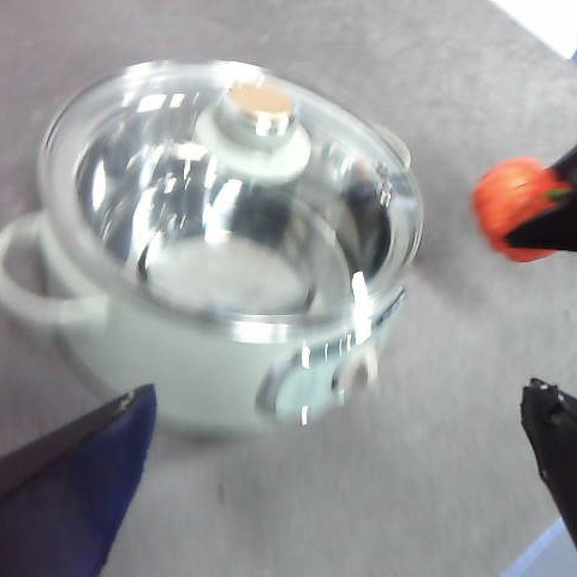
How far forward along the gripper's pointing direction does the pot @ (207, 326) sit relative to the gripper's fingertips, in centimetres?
14.6
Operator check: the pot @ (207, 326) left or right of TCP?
left
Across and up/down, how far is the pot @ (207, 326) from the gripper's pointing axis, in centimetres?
7.0 left, 4.7 down
